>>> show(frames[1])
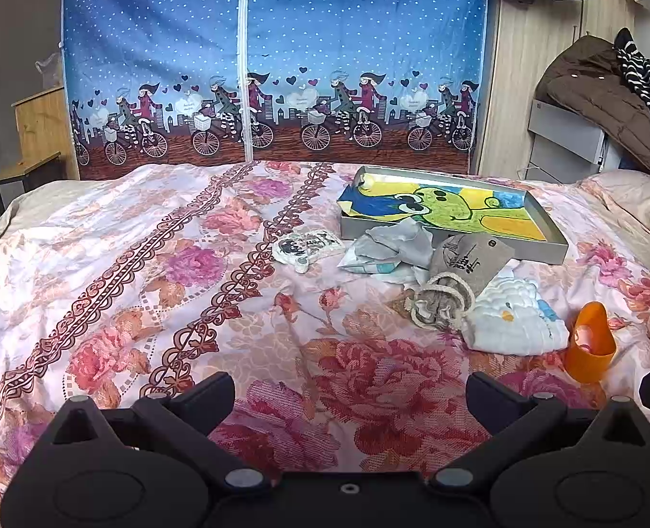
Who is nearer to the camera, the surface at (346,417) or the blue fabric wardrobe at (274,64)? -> the surface at (346,417)
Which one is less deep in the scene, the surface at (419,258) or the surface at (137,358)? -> the surface at (137,358)
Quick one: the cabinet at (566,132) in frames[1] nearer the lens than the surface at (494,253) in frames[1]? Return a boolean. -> false
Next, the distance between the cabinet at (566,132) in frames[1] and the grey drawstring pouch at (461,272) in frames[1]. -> 105.7 centimeters
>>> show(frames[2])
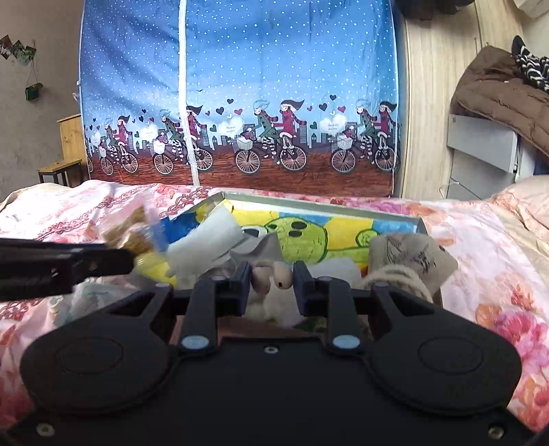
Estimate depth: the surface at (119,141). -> 100.2 centimeters
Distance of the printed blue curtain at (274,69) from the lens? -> 80.8 centimeters
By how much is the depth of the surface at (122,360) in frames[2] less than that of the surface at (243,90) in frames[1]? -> 108.0 centimeters
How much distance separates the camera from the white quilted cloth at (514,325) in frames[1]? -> 29.7 centimeters
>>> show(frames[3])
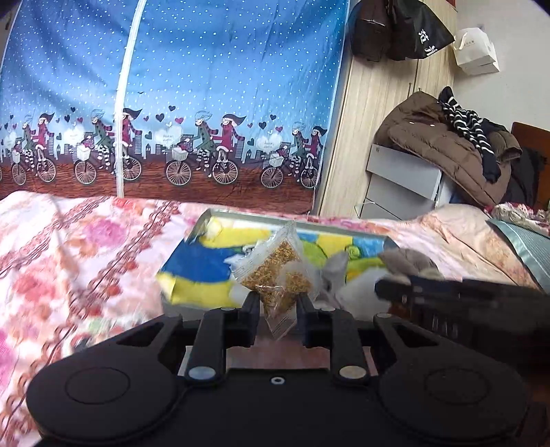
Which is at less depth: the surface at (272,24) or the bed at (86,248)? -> the bed at (86,248)
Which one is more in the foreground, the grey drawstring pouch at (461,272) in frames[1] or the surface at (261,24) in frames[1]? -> the grey drawstring pouch at (461,272) in frames[1]
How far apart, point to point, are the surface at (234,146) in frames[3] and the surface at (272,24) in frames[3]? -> 55.4 centimeters
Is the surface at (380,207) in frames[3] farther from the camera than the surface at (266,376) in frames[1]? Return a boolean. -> true
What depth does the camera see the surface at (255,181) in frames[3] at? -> 104.5 centimeters
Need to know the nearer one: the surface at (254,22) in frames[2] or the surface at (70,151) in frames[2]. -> the surface at (254,22) in frames[2]
